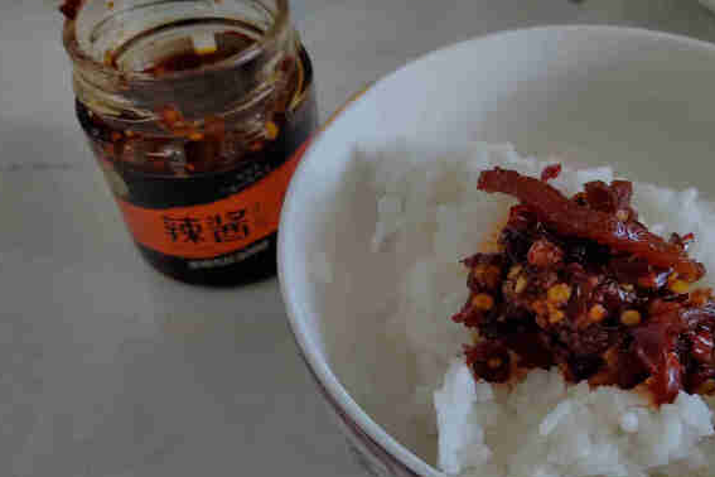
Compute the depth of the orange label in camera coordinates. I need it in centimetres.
27.4 cm
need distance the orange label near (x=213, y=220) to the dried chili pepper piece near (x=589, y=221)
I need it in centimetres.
9.3 cm
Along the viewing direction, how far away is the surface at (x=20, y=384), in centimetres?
27.7 cm
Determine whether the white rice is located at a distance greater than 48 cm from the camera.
No
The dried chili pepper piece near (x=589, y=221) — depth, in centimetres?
23.3 cm
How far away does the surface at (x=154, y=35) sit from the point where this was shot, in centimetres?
28.5 cm
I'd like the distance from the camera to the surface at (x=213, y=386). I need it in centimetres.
27.6 cm
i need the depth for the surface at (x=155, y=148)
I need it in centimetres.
26.4 cm
